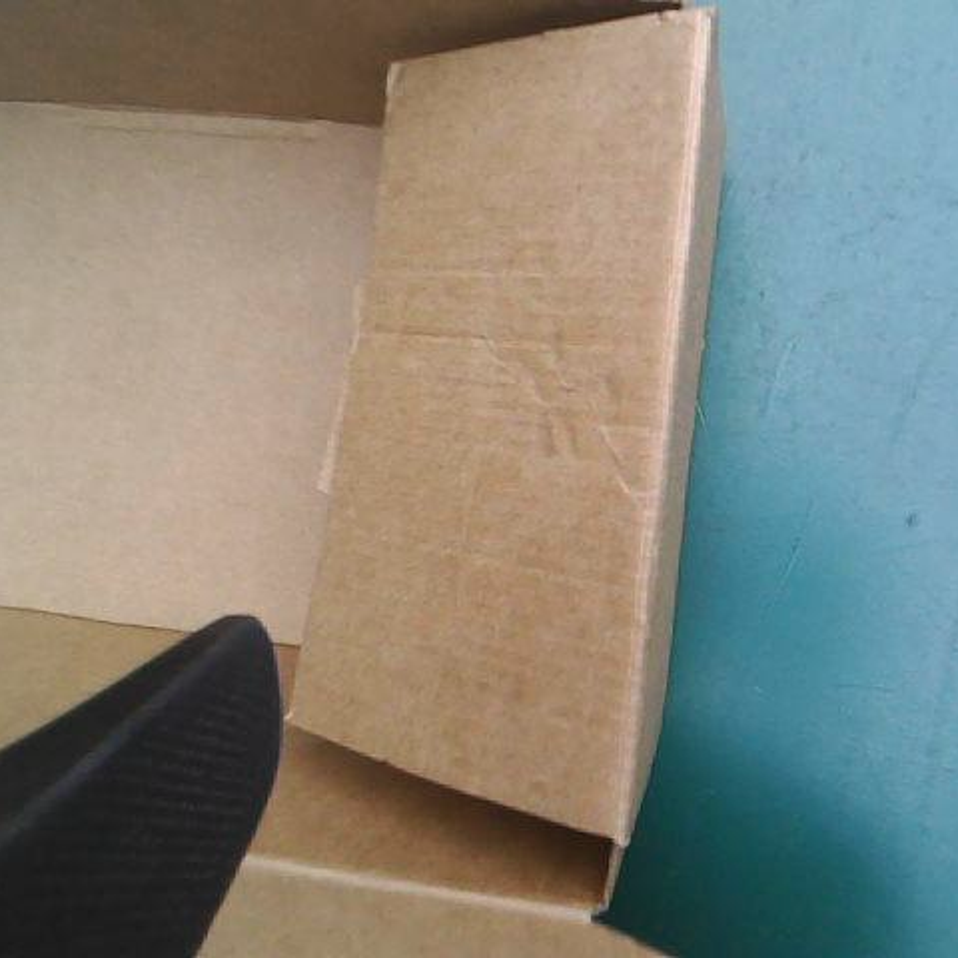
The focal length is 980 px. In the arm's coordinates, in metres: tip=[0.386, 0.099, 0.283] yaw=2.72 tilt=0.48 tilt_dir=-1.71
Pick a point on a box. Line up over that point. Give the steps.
Box: at (252, 258)
Where the gripper would land: (714, 597)
Offset right in the image ≈ -0.158 m
Offset up in the image ≈ 0.109 m
Image right, in the arm's axes = (cos(yaw), sin(yaw)) = (cos(2.72), sin(2.72)) = (-0.912, 0.409)
Image up, in the arm's axes = (-sin(yaw), cos(yaw)) = (-0.409, -0.912)
Move = offset right · image right + offset up · image up = -0.158 · (-0.912, 0.409) + 0.109 · (-0.409, -0.912) = (0.100, -0.164) m
New position = tip + move = (0.386, 0.099) + (0.100, -0.164) = (0.486, -0.065) m
Length of the move = √(0.100² + (-0.164)²) = 0.192 m
Lined up already (within 0.02 m)? 0.192 ≥ 0.02, so no
